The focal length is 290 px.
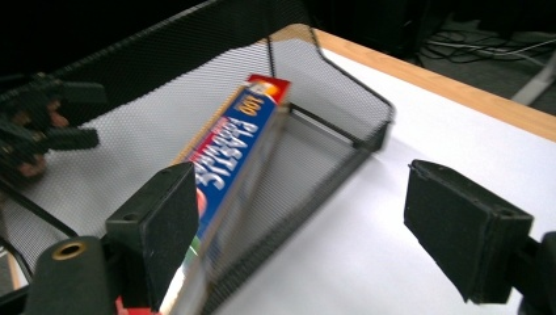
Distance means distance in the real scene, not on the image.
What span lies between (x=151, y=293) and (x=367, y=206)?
25.0 cm

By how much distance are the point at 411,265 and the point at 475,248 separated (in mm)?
202

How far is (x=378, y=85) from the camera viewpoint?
1.335 ft

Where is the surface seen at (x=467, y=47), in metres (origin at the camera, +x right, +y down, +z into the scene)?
(1.067, -0.618, 1.579)

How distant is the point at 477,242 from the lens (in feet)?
0.22

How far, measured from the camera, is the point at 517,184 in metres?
0.28

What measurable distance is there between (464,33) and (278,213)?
1.97 metres

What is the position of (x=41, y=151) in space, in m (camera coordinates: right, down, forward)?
(-0.221, -0.006, 0.264)

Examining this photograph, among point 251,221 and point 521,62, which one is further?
point 521,62

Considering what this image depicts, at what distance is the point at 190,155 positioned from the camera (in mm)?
222

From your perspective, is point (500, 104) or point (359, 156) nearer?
point (359, 156)

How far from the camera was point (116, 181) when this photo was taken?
344 mm

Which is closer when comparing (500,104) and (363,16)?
(500,104)

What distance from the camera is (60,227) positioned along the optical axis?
0.27 meters

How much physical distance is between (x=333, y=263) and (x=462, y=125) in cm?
23.6

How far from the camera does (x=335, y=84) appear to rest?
31.0 cm

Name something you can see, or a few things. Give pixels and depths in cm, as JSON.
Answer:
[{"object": "holder", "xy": [341, 84], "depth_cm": 30.3}, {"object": "box", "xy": [232, 151], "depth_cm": 22.6}]

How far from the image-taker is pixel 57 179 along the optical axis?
352 mm
